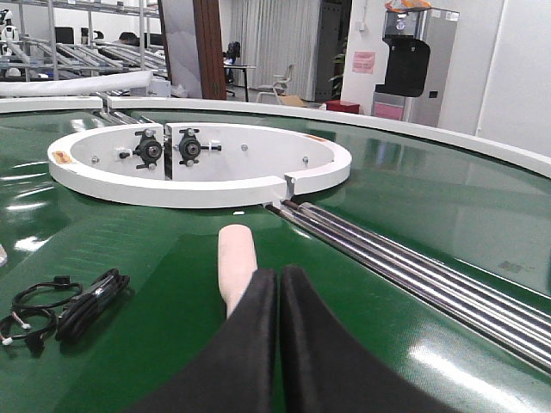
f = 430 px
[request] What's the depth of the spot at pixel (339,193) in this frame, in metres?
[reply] Approximately 0.828 metres.
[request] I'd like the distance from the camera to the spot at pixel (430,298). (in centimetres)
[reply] Approximately 48.3 centimetres.
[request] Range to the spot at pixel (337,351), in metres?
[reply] Approximately 0.075 metres.
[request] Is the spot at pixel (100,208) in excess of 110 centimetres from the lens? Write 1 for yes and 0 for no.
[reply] 0
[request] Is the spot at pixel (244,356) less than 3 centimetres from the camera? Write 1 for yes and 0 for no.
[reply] 0
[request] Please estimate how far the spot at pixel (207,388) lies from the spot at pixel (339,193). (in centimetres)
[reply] Approximately 77.6 centimetres.
